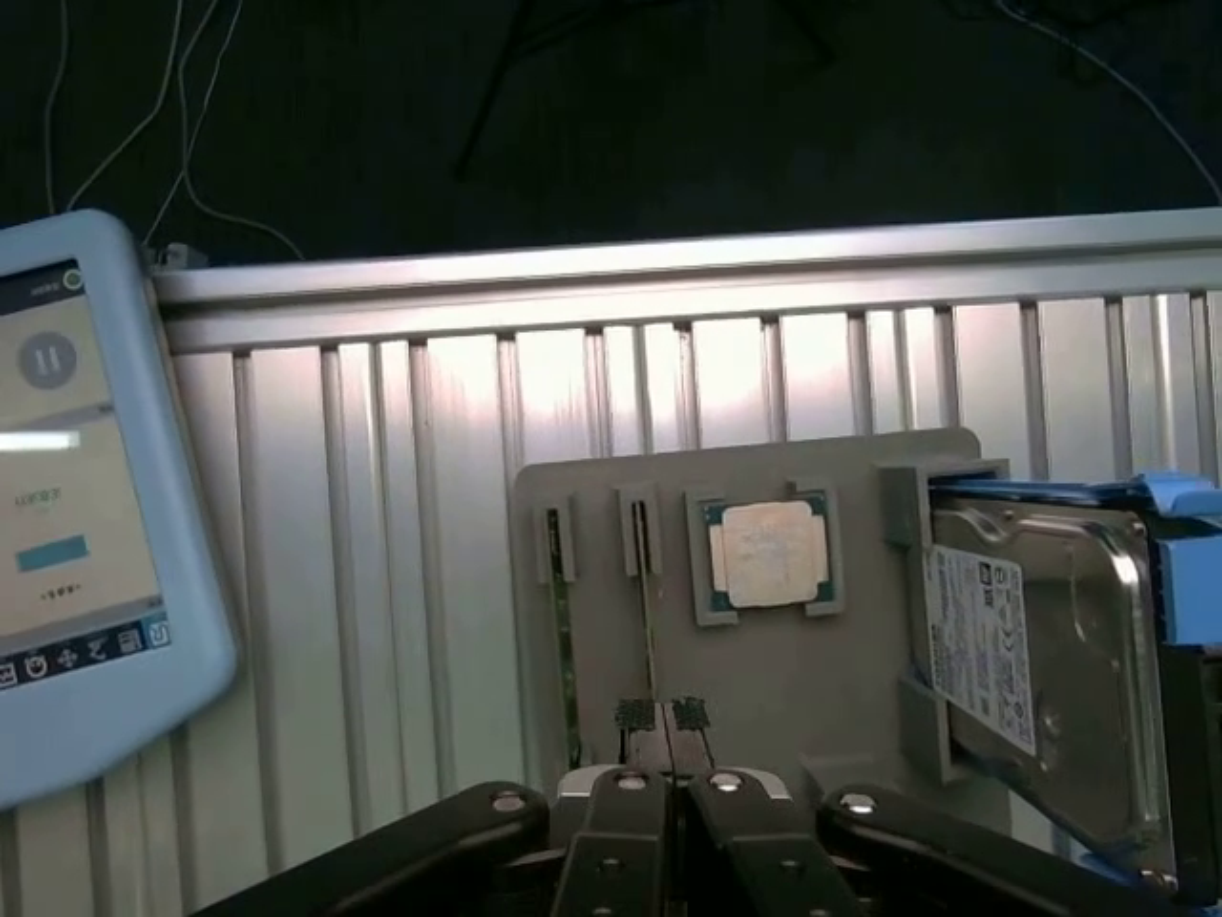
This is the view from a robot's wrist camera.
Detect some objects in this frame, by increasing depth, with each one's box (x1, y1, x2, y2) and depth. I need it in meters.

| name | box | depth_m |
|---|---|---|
| blue plastic bracket | [936, 472, 1222, 646] | 0.180 |
| silver hard drive | [926, 495, 1170, 869] | 0.225 |
| light blue tablet | [0, 212, 235, 810] | 0.302 |
| CPU processor | [687, 481, 840, 623] | 0.318 |
| gray plastic tray | [512, 430, 980, 791] | 0.330 |

